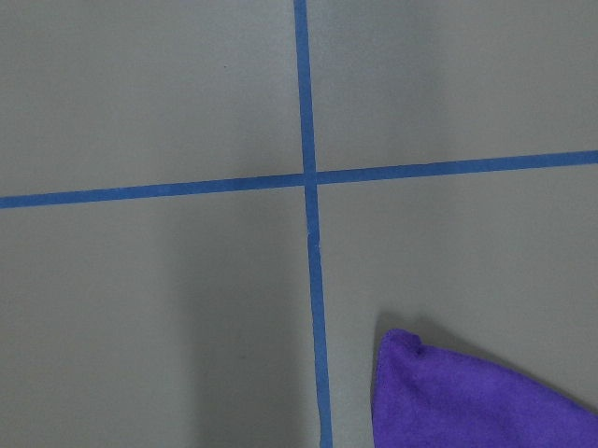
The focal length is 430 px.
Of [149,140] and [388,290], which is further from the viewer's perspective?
[149,140]

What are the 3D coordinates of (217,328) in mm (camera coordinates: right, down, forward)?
(-66, 85, 346)

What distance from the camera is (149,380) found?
1.149ft

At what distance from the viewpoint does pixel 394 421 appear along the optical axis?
0.32 meters

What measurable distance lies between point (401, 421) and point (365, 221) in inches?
5.95

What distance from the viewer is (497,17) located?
0.33 m

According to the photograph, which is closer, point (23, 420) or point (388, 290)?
point (388, 290)

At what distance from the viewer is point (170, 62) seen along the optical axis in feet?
1.17

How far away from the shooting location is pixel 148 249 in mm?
354

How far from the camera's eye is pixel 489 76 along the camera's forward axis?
331mm

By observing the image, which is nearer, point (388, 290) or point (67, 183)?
point (388, 290)

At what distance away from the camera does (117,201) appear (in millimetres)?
358

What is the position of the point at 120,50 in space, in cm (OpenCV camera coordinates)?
(-15.1, -14.4, 36.2)

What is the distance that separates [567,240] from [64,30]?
441 mm

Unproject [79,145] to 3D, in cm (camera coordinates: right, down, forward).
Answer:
(-18.5, -6.5, 36.3)

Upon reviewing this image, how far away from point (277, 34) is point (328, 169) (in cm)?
11.8

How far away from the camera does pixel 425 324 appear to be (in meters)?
0.33

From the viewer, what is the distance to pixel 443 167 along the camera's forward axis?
33.3 centimetres

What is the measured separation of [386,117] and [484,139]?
76 mm

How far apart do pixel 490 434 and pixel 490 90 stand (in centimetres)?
26.0

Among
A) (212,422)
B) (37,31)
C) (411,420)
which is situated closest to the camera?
(411,420)

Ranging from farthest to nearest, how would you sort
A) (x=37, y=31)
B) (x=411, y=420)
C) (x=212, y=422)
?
(x=37, y=31)
(x=212, y=422)
(x=411, y=420)

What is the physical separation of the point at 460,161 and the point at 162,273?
0.828ft
